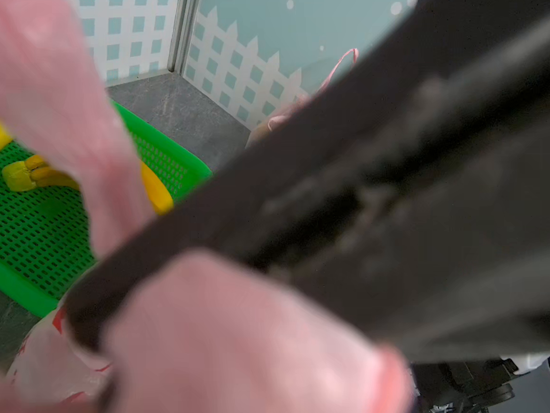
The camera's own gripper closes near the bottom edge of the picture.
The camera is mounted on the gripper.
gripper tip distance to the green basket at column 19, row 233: 417 millimetres
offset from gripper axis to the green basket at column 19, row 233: left by 290 millimetres and down by 106 millimetres
